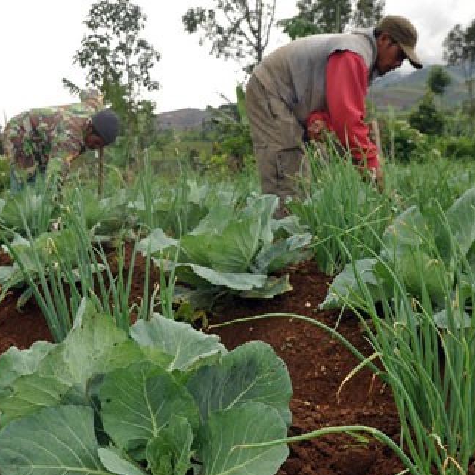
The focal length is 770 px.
Report the longest visible dimension of the brown cap seen at (402, 36). Measure in cm. Just the number.
27
Report the depth value at the brown cap seen at (402, 36). Measure in cm. Just the number.
339
Which of the farmer in red jacket seen at (322, 94) and the large green leaf seen at (60, 368) is at the greater distance from the camera?
farmer in red jacket
Please compute the straight-line distance between the cabbage plant seen at (448, 254) and the farmer in red jacket seen at (322, 94). Measure in cm. Just the number.
171
